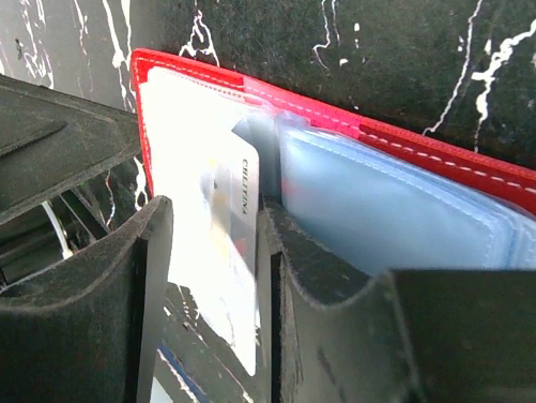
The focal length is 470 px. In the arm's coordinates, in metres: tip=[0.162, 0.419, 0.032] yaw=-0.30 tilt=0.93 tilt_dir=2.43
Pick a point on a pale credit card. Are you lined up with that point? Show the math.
Pale credit card: at (240, 222)
Going straight down, the gripper lands at: (217, 202)
Error right in the image ≈ 0.012 m
Error up in the image ≈ -0.001 m
Image right, in the arm's axes = (cos(yaw), sin(yaw)) = (cos(-0.30), sin(-0.30)) = (0.955, -0.296)
Image up, in the arm's axes = (-sin(yaw), cos(yaw)) = (0.296, 0.955)
Move = error right · image right + error up · image up = 0.012 · (0.955, -0.296) + (-0.001) · (0.296, 0.955) = (0.011, -0.005) m
New position = tip + move = (0.162, 0.419) + (0.011, -0.005) = (0.173, 0.414) m
Distance to move = √(0.011² + (-0.005)²) = 0.012 m
Lined up (within 0.02 m)? 0.012 < 0.02, so yes
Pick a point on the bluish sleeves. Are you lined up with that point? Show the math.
Bluish sleeves: at (402, 215)
Going straight down, the gripper lands at: (217, 202)
Error right in the image ≈ 0.059 m
Error up in the image ≈ 0.029 m, after correcting for the viewing angle (in raw pixels, the point is below the landing spot)
Image right, in the arm's axes = (cos(yaw), sin(yaw)) = (cos(-0.30), sin(-0.30)) = (0.955, -0.296)
Image up, in the arm's axes = (-sin(yaw), cos(yaw)) = (0.296, 0.955)
Move = error right · image right + error up · image up = 0.059 · (0.955, -0.296) + 0.029 · (0.296, 0.955) = (0.065, 0.010) m
New position = tip + move = (0.162, 0.419) + (0.065, 0.010) = (0.227, 0.429) m
Distance to move = √(0.065² + 0.010²) = 0.066 m
Lined up (within 0.02 m)? 0.066 ≥ 0.02, so no
